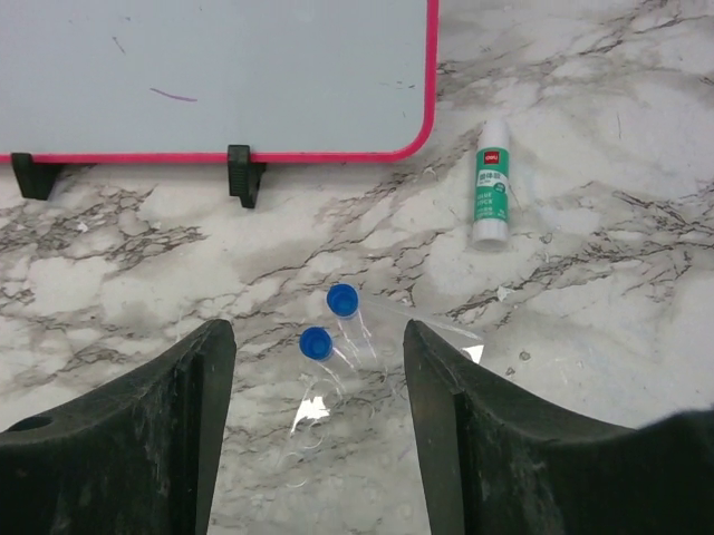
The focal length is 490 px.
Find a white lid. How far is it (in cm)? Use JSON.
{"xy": [490, 229], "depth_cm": 27.3}
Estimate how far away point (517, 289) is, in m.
0.28
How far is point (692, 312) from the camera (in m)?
0.26
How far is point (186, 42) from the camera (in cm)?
27.3
